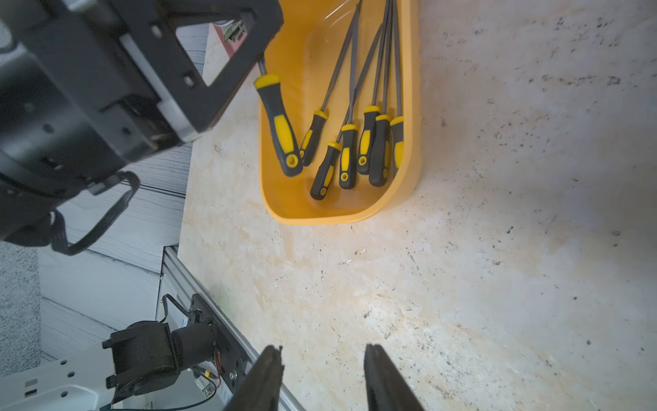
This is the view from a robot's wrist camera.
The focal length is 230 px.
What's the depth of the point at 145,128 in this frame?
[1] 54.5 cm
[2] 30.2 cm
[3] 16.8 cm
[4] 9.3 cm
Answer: [4]
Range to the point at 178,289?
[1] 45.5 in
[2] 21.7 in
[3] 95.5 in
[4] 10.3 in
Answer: [2]
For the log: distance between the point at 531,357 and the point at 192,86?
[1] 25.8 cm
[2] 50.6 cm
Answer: [1]
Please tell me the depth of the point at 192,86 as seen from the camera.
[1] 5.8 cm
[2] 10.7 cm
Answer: [2]
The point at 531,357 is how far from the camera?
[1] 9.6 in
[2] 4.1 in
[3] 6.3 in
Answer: [3]
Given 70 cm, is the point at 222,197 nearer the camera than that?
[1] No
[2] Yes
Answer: [2]
